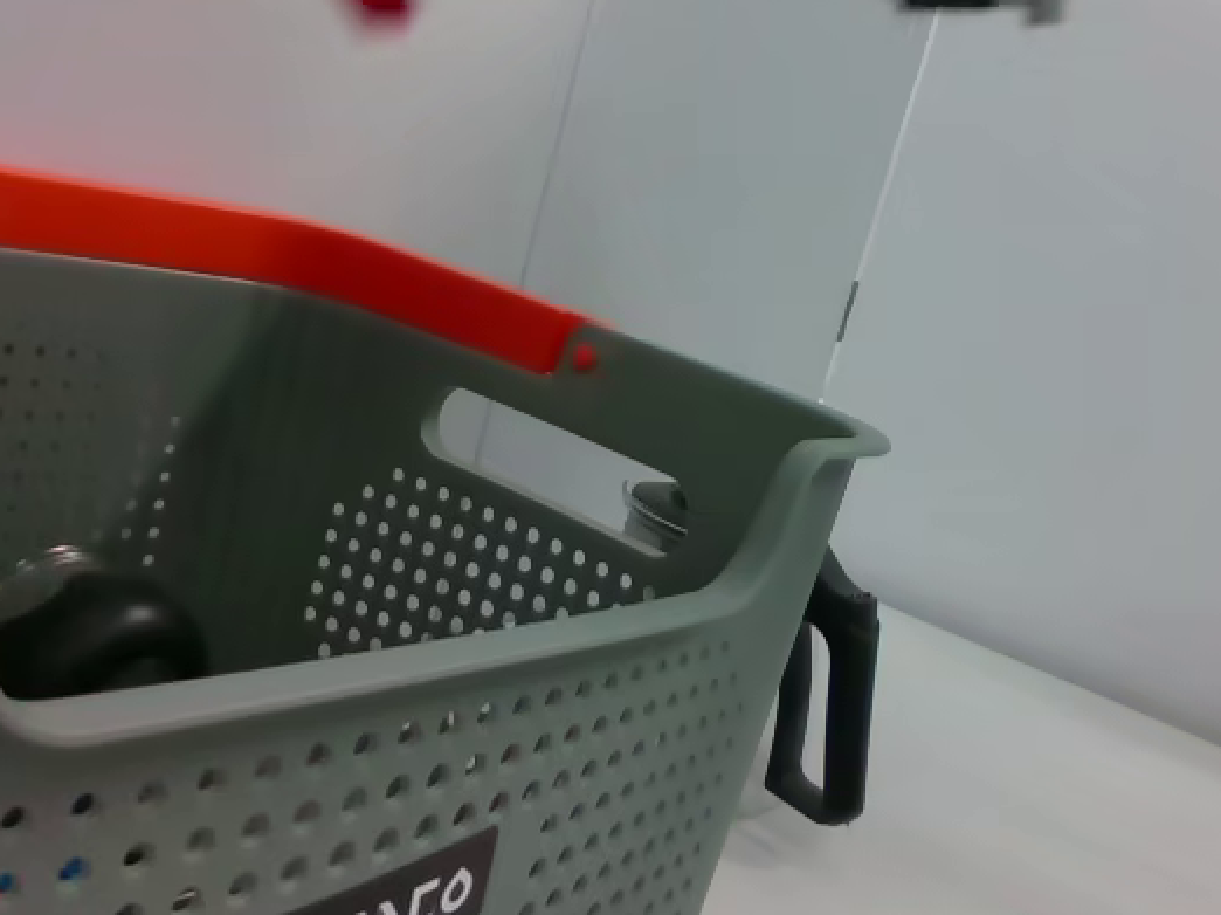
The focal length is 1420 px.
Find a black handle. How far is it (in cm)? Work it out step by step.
Position in the image: (843, 614)
Edges: (812, 819), (837, 563)
Size in pixels = sqrt((837 - 812)^2 + (819 - 563)^2) = 257 px
Physical size: about 10.1 cm
Distance from the camera = focal length * physical size / size in pixels = 1420 * 10.1 / 257 = 55.8 cm
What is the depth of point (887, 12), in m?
0.893
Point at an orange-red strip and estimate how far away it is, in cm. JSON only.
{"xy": [1, 207], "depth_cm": 42.3}
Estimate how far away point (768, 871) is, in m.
0.553
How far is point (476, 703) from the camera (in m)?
0.262
